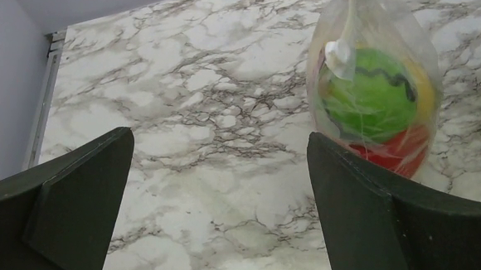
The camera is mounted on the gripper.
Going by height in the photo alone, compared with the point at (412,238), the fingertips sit higher.
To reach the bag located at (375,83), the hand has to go right.
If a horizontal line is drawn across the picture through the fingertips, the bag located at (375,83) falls above it.
